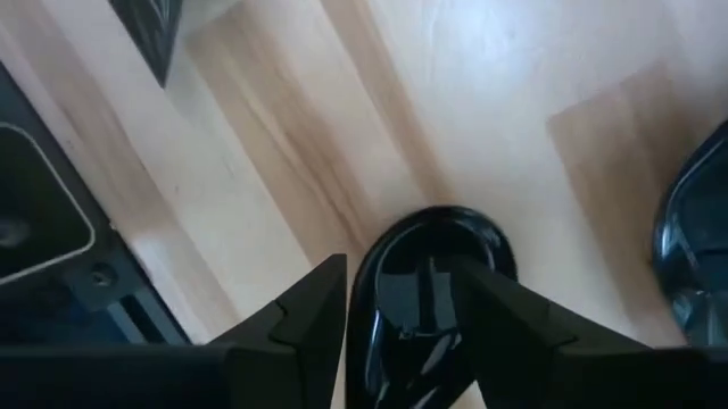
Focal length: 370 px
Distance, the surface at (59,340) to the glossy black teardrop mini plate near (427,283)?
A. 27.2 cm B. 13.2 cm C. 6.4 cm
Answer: B. 13.2 cm
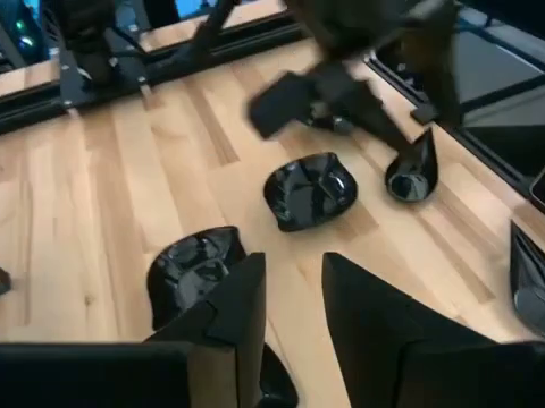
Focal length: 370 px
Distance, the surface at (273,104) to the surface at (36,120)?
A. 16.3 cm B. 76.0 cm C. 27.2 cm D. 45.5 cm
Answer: D. 45.5 cm
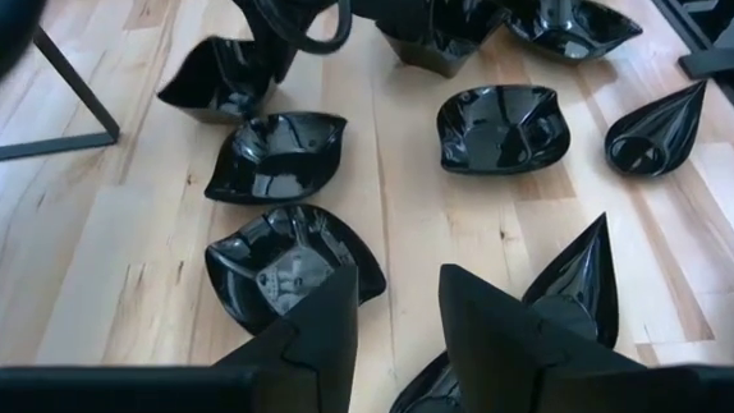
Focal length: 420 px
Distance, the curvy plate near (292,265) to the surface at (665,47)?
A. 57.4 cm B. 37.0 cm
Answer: B. 37.0 cm
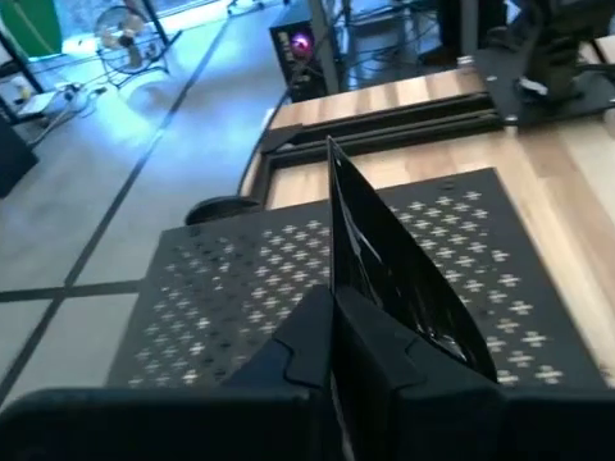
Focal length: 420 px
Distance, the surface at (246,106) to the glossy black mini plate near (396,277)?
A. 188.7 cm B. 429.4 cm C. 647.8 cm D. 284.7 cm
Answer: D. 284.7 cm
